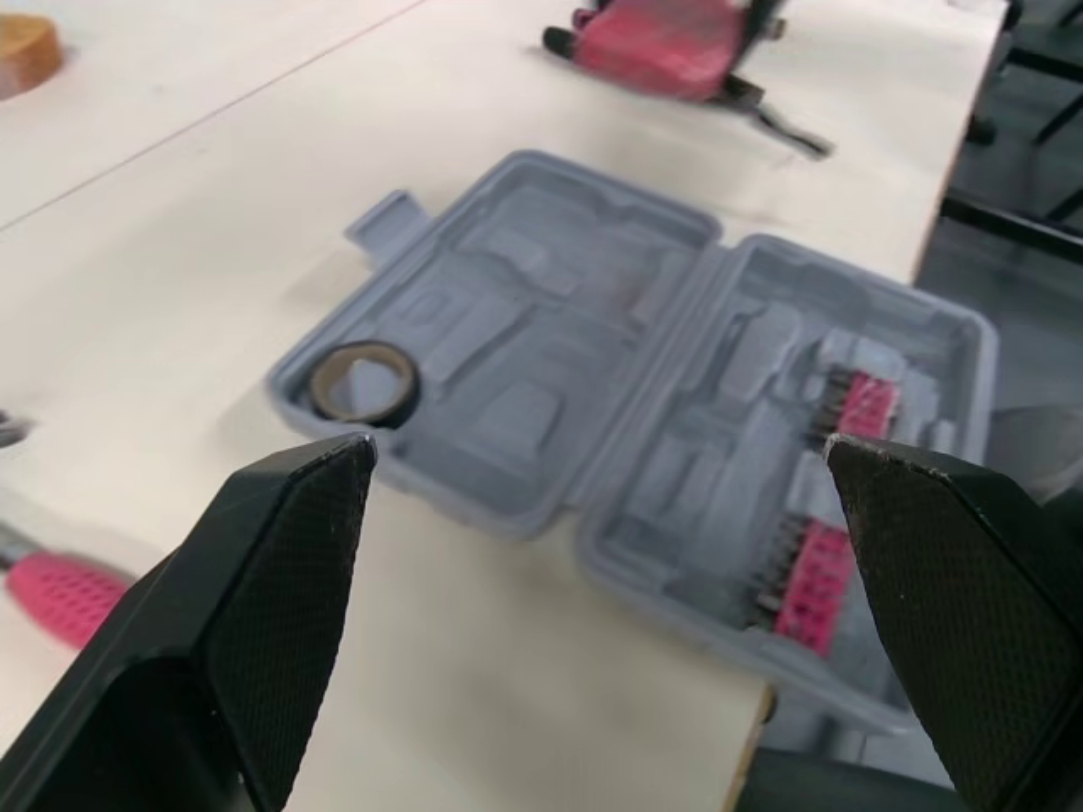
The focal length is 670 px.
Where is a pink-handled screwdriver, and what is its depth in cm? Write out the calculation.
Location: (70, 592)
Opposite edges: (37, 621), (65, 556)
Apparent span = √((65 - 37)² + (621 - 556)²) = 71 px
Physical span ≈ 2.1 cm
Depth = focal length · physical span / apparent span = 670 · 2.1 / 71 = 19.8 cm
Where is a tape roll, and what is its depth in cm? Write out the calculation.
Location: (332, 367)
Opposite edges: (308, 384), (418, 384)
Apparent span = 418 - 308 = 110 px
Physical span ≈ 4.2 cm
Depth = focal length · physical span / apparent span = 670 · 4.2 / 110 = 25.6 cm
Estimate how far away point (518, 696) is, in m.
0.20
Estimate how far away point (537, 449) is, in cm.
24.7
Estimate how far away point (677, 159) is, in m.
0.39
